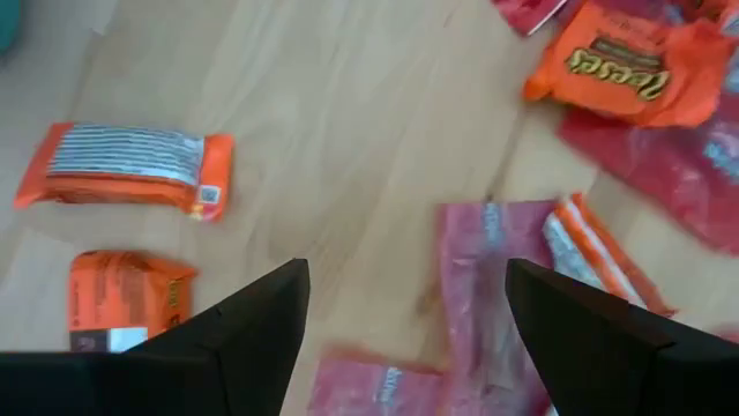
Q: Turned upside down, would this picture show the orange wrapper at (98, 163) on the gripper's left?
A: no
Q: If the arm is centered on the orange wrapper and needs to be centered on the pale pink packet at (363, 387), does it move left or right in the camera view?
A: right
